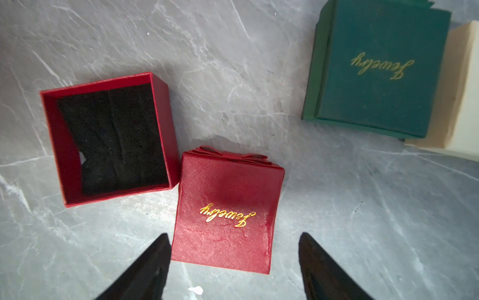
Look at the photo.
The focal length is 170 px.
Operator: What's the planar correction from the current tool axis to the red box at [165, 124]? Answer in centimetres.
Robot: Move 5.7 cm to the left and 4.2 cm up.
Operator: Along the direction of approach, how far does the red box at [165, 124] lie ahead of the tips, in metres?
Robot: 0.066 m more.
